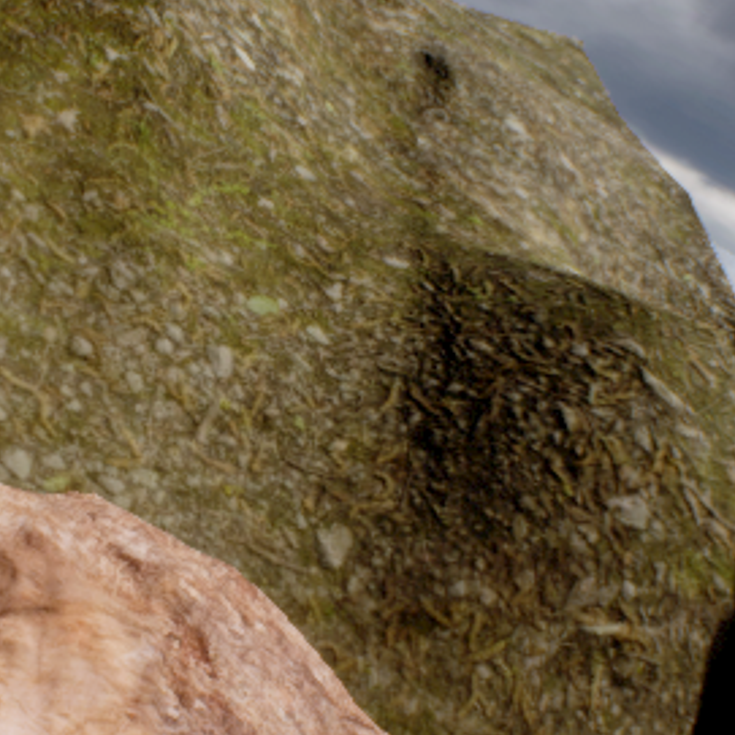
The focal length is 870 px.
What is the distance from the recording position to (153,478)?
25.4 meters

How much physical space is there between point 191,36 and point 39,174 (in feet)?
49.9

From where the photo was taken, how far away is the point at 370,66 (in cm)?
5999

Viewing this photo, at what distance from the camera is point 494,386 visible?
109 ft

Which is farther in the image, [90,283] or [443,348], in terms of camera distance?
[443,348]

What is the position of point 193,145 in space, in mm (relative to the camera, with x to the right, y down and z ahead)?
(-7664, -9573, 37429)

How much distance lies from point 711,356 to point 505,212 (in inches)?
718

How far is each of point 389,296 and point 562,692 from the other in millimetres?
16419

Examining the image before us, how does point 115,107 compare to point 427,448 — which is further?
point 115,107

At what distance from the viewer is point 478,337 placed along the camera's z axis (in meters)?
35.2

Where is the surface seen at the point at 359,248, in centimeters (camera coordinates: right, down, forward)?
(-63, -520, 3927)

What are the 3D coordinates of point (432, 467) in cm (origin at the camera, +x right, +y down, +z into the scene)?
(203, 349, 3052)

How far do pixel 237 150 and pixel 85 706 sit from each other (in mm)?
27631

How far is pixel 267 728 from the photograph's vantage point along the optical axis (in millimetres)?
20518

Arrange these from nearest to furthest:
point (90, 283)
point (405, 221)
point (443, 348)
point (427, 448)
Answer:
point (90, 283) < point (427, 448) < point (443, 348) < point (405, 221)

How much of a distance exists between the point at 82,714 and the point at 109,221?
18560 mm

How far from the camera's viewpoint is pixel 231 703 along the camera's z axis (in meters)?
20.4

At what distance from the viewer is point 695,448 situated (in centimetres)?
3452

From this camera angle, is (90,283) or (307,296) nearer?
(90,283)

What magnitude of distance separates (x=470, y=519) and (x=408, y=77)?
130 ft

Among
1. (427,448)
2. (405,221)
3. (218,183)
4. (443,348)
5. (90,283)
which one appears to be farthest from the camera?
(405,221)

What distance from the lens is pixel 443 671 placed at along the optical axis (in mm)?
26371

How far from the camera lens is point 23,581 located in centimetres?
1999
